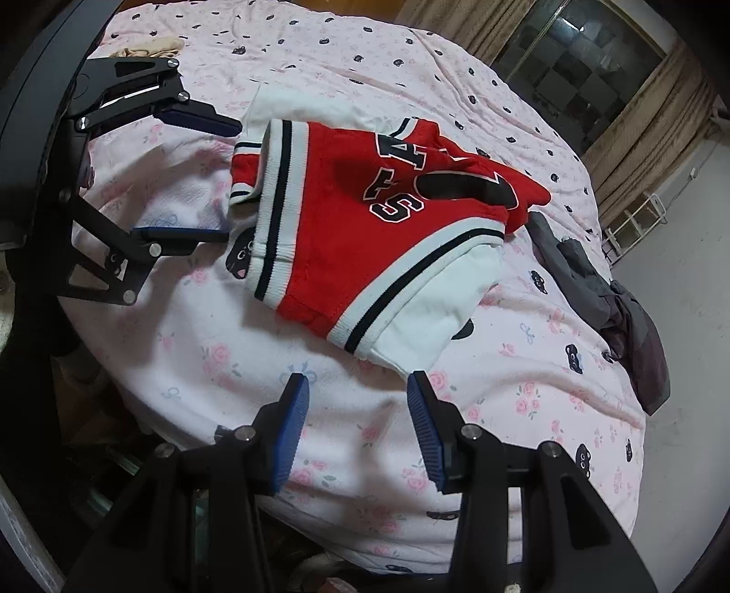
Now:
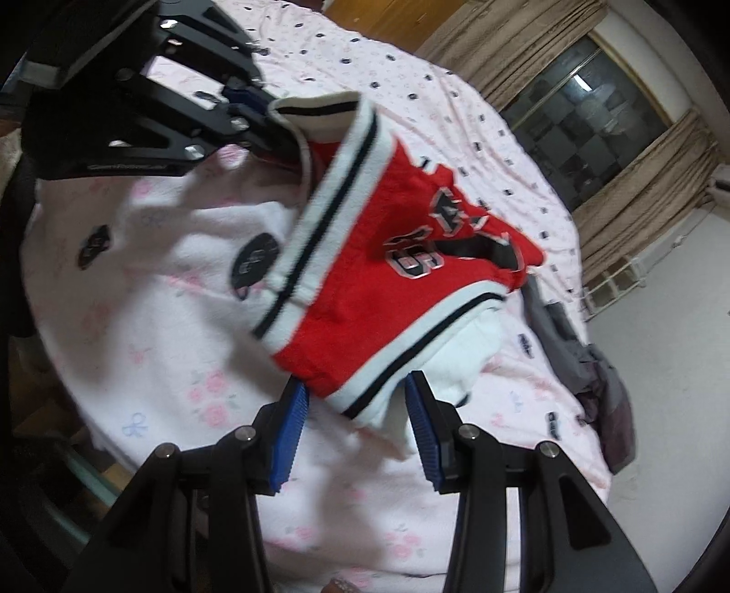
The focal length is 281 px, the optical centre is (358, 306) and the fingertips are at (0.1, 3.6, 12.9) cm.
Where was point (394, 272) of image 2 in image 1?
[378, 219]
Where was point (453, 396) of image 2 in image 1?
[451, 326]
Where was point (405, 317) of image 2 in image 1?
[390, 255]
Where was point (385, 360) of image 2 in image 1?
[374, 294]
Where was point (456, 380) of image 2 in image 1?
[451, 310]
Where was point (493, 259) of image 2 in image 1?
[484, 199]
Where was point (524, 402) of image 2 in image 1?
[537, 334]
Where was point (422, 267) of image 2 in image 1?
[405, 212]
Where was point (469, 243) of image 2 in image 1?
[455, 186]
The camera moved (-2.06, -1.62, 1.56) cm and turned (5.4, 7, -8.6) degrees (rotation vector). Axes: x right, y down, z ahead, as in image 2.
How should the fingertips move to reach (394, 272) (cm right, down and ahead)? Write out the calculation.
Match in image 1: (378, 219)
Lens distortion: small
Corrected for the turn = (378, 219) rotated by (-5.4, -7, 8.6) degrees = (354, 249)
Parallax in x = 354 - 394 = -40 px
Pixels from centre = 354 - 358 = -4 px
Depth = (focal length * move right - pixels from centre * move ahead) / parallax = (281 * (-2.06) - (-4) * 1.56) / (-40) = (-578.86 - (-6.24)) / (-40) = -572.62 / (-40) = 14.3 cm
Right of the camera = (x - centre x) * depth / focal length = (394 - 358) * 14.3 / 281 = 1.8 cm
Down from the camera = (y - centre y) * depth / focal length = (272 - 306) * 14.3 / 281 = -1.7 cm
Offset = (right, down, depth) - fingertips = (1.8, -1.7, 14.3) - (0.1, 3.6, 12.9) = (1.7, -5.3, 1.4) cm
Would closing now pinch that exact spot? no
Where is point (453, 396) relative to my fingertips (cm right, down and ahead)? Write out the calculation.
Match in image 1: (451, 326)
Lens distortion: too large to triangulate
Depth ~ 13.6 cm
Right of the camera ~ 5.0 cm
Down from the camera ~ 4.7 cm
Offset = (right, down, depth) - fingertips = (5.0, 4.7, 13.6) - (0.1, 3.6, 12.9) = (4.9, 1.1, 0.7) cm
Would closing now pinch that exact spot? maybe
